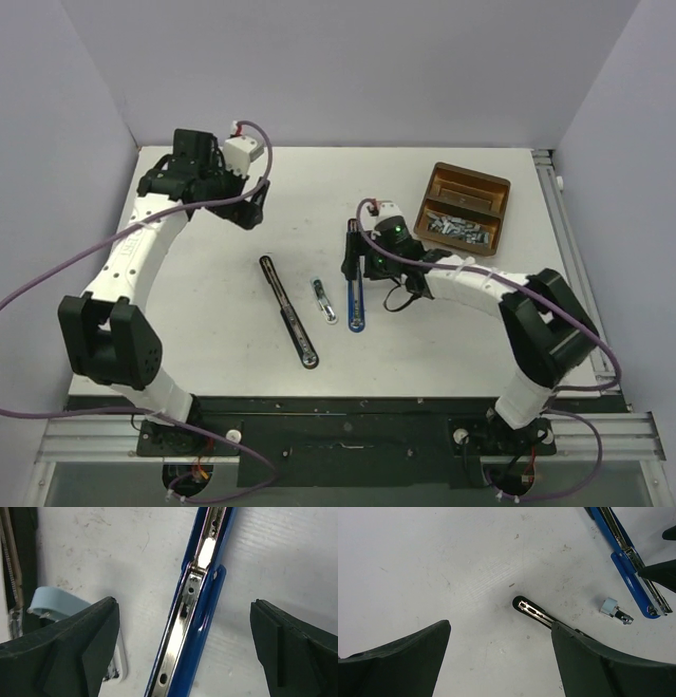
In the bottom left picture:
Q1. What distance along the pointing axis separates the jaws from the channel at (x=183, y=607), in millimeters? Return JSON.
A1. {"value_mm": 16}

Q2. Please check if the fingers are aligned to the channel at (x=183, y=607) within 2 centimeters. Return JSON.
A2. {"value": false}

